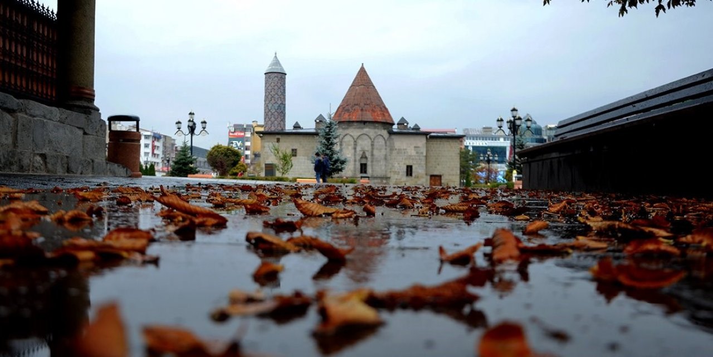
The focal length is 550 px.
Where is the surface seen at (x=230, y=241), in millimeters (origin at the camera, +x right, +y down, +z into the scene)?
(-417, 207, 1824)

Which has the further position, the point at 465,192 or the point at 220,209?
the point at 465,192

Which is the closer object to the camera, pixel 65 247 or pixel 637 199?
pixel 65 247

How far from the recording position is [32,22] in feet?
31.2

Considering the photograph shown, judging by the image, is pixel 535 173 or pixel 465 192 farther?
pixel 535 173

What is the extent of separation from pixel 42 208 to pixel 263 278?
6.35ft

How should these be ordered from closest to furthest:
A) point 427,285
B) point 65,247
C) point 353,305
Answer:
point 353,305
point 427,285
point 65,247

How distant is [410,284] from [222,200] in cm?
320

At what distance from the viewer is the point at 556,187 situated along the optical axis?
10570 millimetres

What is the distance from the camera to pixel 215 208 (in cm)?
362

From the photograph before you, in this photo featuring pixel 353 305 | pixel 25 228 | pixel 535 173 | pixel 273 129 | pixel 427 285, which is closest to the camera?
pixel 353 305

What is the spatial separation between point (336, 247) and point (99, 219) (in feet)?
4.62

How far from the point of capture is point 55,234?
1832 mm

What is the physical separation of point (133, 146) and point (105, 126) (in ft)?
3.40

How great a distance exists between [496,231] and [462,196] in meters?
5.21

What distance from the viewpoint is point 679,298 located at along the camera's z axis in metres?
1.04

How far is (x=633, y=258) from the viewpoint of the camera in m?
1.56

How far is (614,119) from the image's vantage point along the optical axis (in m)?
10.0

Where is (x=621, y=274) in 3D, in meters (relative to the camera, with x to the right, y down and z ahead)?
(0.57, 0.21, 1.18)

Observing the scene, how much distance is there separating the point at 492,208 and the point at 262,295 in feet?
12.0

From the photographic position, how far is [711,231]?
6.01 feet

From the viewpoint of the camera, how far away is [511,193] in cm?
941

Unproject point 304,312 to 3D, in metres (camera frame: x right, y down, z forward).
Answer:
(-0.08, 0.21, 0.88)
